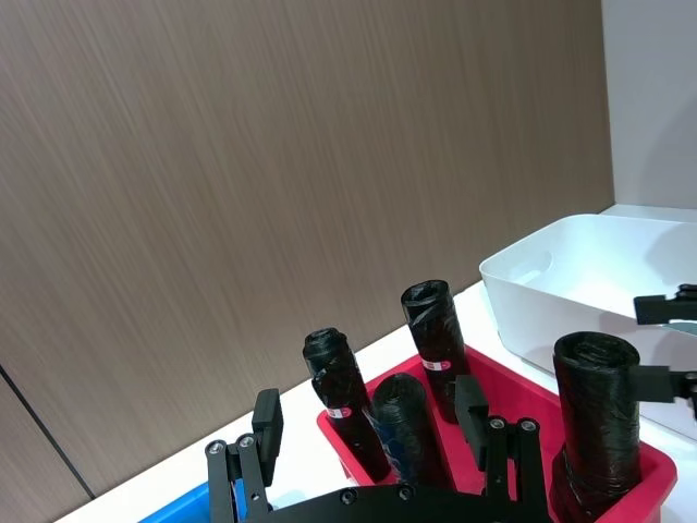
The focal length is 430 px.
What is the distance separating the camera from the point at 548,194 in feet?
2.542

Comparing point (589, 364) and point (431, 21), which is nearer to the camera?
point (589, 364)

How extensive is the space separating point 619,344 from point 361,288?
1.316ft

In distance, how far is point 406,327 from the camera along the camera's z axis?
2.212 feet

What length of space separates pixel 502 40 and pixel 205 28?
1.474ft

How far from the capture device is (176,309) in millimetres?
520

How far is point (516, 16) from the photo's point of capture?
26.31 inches

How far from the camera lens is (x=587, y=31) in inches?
29.04

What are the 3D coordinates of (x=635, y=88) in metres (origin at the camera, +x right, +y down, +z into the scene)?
(0.498, -0.293, 0.742)

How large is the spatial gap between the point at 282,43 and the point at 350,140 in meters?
0.145

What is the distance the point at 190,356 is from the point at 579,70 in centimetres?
78.6

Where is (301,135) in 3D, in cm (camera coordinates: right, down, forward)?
(-6.3, -15.5, 55.2)

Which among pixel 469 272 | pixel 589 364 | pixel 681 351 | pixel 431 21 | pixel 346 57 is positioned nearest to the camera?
pixel 589 364

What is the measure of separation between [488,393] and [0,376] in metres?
0.513

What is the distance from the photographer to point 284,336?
23.29 inches

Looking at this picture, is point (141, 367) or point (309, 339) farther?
point (141, 367)

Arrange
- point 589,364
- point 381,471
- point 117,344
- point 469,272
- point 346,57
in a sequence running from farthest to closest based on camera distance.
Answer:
point 469,272 → point 346,57 → point 117,344 → point 381,471 → point 589,364

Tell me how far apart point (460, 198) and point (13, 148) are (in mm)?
574

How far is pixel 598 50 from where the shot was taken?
758 millimetres

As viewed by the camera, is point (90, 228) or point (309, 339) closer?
point (309, 339)

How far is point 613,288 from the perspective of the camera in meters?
0.571

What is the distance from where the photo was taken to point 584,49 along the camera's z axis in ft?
2.442

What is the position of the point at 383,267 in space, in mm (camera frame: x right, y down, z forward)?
(50, 17, 645)
